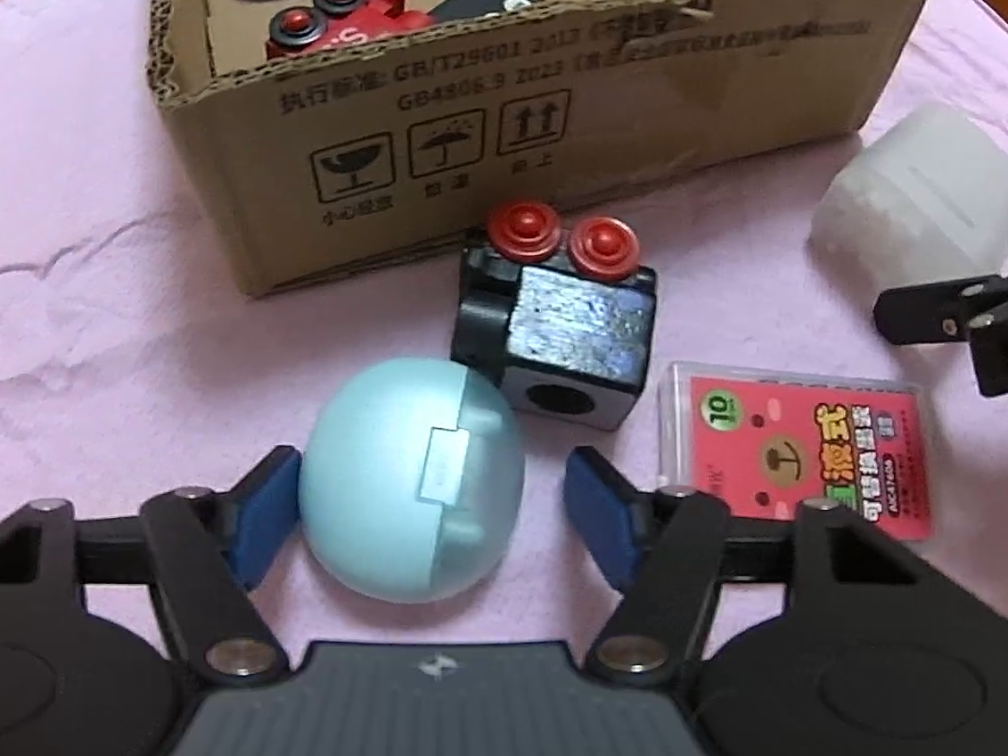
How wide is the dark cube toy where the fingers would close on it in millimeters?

48 millimeters.

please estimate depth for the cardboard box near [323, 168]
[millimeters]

155 millimeters.

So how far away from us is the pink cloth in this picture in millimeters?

186 millimeters.

